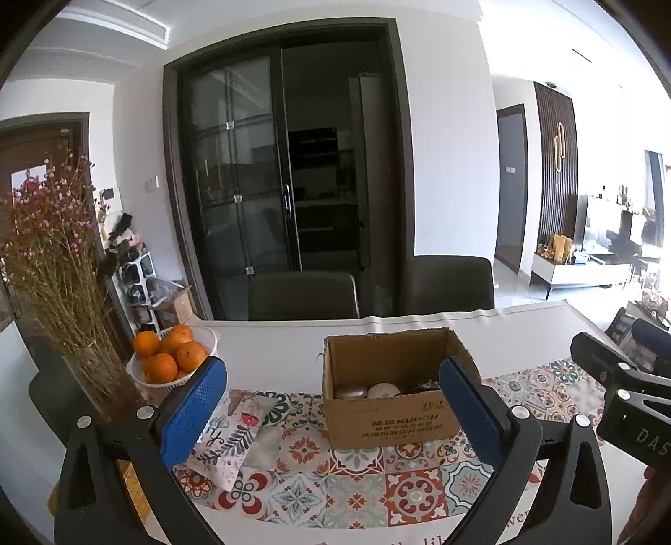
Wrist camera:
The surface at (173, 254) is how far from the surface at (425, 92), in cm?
Close to 197 cm.
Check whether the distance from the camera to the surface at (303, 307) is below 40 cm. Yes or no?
No.
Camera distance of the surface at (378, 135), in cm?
145 cm.
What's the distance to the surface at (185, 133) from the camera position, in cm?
Roughly 134 cm.
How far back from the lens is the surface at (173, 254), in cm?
Estimated at 161 cm.
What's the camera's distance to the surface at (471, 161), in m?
Maybe 1.27 m.
